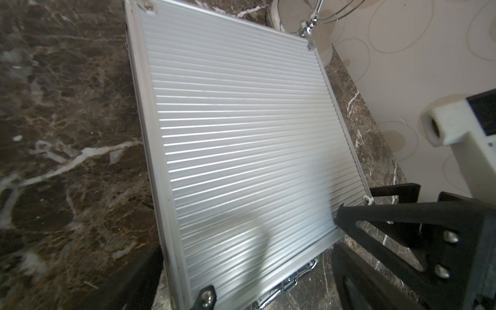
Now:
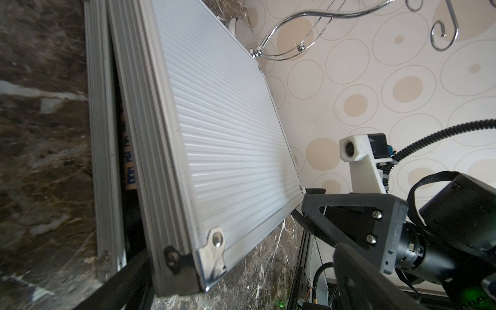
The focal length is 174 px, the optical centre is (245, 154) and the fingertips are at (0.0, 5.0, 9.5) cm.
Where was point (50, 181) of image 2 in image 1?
[121, 215]
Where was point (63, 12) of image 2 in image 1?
[117, 79]
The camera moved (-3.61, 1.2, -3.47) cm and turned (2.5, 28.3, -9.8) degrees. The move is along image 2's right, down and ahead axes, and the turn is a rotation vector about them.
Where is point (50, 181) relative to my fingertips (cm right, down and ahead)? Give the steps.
In image 1: (121, 215)
Lens distortion: small
Without the rotation = (121, 215) rotated by (-2.5, -28.3, 9.8) degrees = (-141, 229)
Parallax in x = -141 - 50 = -191 px
Pixels from centre = -141 - 245 = -386 px
Depth = (focal length * move right - pixels from centre * move ahead) / parallax = (174 * (-3.61) - (-386) * (-3.47)) / (-191) = (-628.14 - 1339.42) / (-191) = -1967.56 / (-191) = 10.3 cm
Right of the camera = (x - centre x) * depth / focal length = (50 - 245) * 10.3 / 174 = -11.5 cm
Down from the camera = (y - centre y) * depth / focal length = (181 - 154) * 10.3 / 174 = 1.6 cm
From the fingertips = (right, down, depth) - fingertips = (-11.5, 1.6, 10.3) - (0.0, 5.0, 9.5) = (-11.5, -3.4, 0.8) cm
Between the fingers? no
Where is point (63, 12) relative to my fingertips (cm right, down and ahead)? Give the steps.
In image 1: (117, 79)
Lens distortion: small
Without the rotation = (117, 79) rotated by (-2.5, -28.3, 9.8) degrees = (-74, -14)
Parallax in x = -74 - 63 = -137 px
Pixels from centre = -74 - 245 = -319 px
Depth = (focal length * move right - pixels from centre * move ahead) / parallax = (174 * (-3.61) - (-319) * (-3.47)) / (-137) = (-628.14 - 1106.93) / (-137) = -1735.07 / (-137) = 12.7 cm
Right of the camera ~ -13.4 cm
Down from the camera ~ -9.8 cm
From the fingertips = (right, down, depth) - fingertips = (-13.4, -9.8, 12.7) - (0.0, 5.0, 9.5) = (-13.4, -14.8, 3.2) cm
Between the fingers? no
